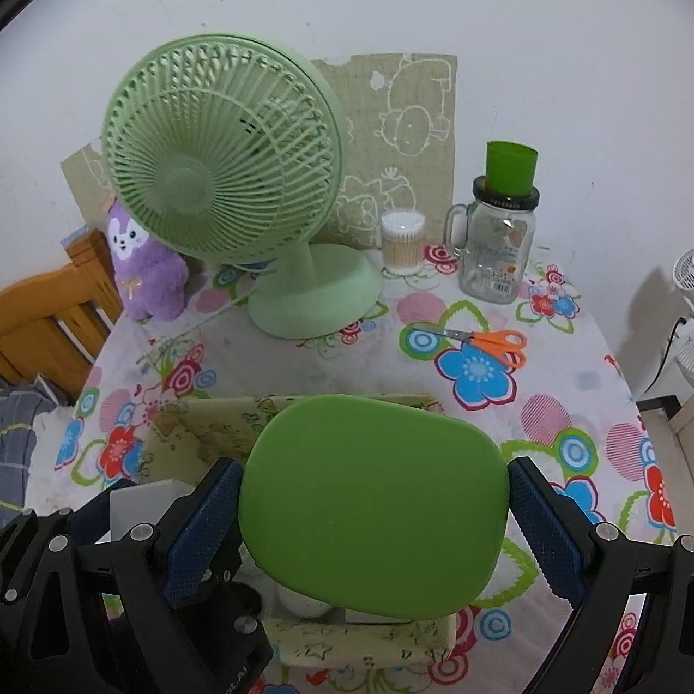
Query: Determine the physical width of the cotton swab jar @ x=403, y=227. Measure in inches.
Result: 2.2 inches.
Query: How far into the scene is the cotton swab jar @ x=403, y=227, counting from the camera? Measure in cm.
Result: 37.4 centimeters.
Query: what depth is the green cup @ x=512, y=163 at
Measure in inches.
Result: 10.0 inches.
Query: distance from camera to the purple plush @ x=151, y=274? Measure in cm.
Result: 36.5 centimeters.
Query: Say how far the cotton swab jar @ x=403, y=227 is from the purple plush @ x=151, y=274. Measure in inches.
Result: 13.2 inches.
